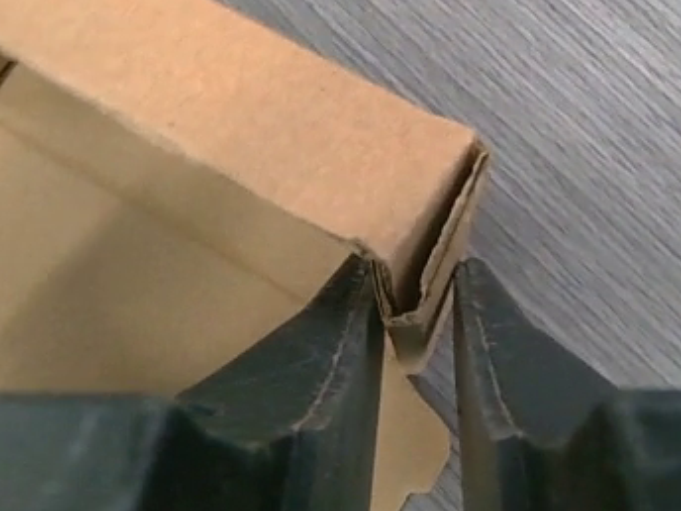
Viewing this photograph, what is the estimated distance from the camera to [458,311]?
0.113 m

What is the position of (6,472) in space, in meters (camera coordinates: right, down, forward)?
(-0.014, 0.009, 0.036)

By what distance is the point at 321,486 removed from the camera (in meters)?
0.070

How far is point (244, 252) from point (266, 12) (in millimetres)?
64

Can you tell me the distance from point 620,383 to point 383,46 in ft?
0.332

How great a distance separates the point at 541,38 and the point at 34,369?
0.490 ft

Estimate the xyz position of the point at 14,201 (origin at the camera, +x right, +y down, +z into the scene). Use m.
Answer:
(-0.082, -0.014, 0.207)

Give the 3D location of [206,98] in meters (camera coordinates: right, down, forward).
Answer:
(-0.018, -0.021, 0.106)

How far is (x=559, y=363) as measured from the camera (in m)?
0.091

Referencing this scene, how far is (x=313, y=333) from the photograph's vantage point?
10.4 centimetres

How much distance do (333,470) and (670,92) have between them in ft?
0.475

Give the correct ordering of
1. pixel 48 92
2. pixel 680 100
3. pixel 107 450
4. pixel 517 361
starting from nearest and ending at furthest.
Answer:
1. pixel 107 450
2. pixel 517 361
3. pixel 680 100
4. pixel 48 92

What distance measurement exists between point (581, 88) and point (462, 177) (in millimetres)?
94

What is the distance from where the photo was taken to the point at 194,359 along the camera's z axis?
0.636 ft

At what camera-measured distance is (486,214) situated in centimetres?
18.7

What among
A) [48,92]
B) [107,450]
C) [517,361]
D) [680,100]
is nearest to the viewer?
[107,450]

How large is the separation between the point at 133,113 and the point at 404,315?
4.7 cm

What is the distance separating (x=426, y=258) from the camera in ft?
0.361

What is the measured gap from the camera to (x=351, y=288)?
0.123 m

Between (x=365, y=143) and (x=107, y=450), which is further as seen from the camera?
(x=365, y=143)

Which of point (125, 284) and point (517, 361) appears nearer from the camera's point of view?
point (517, 361)

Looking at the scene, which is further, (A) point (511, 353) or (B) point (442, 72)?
(B) point (442, 72)

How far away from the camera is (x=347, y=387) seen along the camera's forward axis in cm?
8.8
